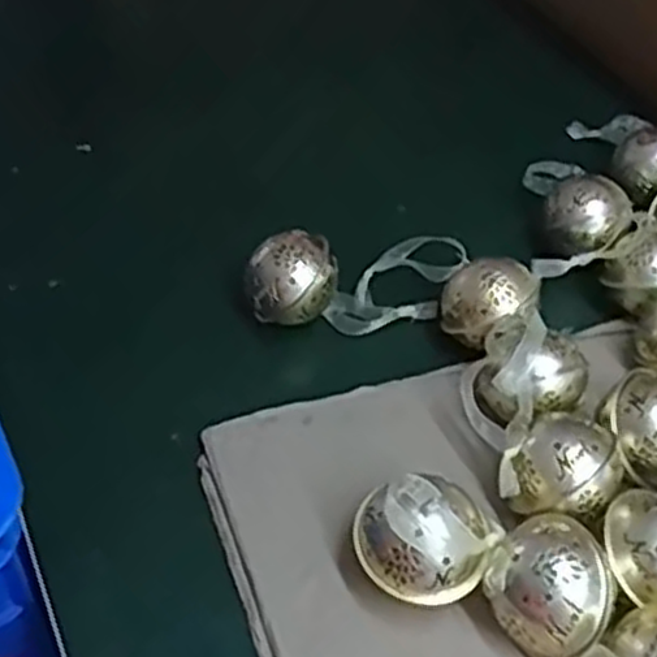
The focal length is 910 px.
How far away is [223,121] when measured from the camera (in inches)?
37.05

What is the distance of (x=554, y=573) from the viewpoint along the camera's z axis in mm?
393

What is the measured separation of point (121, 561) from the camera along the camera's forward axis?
1.397 feet

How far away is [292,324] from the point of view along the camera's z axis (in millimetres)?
534

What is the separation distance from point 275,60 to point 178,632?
26.87 inches

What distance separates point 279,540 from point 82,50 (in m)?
0.599

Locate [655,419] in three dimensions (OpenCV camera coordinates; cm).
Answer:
(16.1, 4.4, 45.7)

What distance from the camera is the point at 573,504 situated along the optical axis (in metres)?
0.433

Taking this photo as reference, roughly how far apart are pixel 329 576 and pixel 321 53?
0.665 m

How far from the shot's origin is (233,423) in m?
0.494

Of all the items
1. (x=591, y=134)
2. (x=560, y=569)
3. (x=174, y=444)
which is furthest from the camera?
(x=591, y=134)

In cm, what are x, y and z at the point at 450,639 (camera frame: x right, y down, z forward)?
(5.5, 13.9, 41.8)

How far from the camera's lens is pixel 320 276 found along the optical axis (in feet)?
1.707

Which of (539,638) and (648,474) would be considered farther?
(648,474)

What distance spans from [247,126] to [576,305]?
0.444 m

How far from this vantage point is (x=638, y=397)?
466mm

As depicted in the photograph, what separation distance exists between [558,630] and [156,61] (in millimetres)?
722

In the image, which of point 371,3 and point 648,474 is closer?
point 648,474

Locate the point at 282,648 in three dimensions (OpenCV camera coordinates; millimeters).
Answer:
(-21, 143, 413)

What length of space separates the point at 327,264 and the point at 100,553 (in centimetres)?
20.0

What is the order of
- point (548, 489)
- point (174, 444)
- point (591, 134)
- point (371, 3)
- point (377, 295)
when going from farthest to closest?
point (371, 3) → point (591, 134) → point (377, 295) → point (174, 444) → point (548, 489)

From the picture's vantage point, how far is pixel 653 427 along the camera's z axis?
0.456m

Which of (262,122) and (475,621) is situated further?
(262,122)
